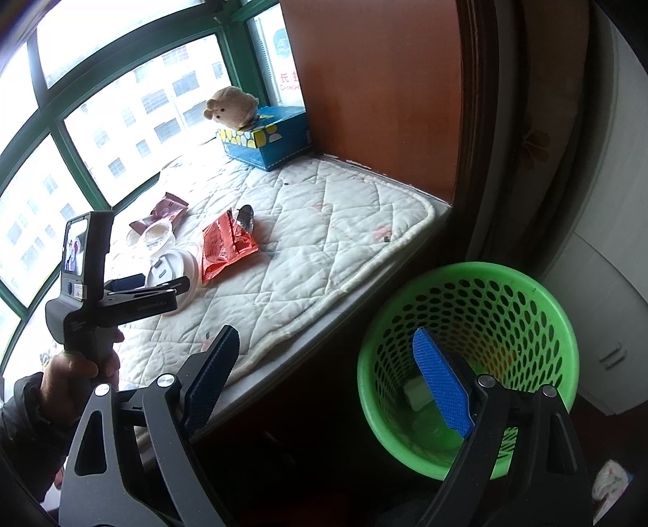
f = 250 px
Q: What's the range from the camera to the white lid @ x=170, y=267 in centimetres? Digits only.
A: 28.0
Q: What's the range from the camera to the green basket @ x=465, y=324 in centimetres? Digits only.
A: 36.1
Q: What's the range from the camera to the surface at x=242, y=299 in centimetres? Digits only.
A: 26.4
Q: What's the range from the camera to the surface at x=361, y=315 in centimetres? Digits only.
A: 26.6
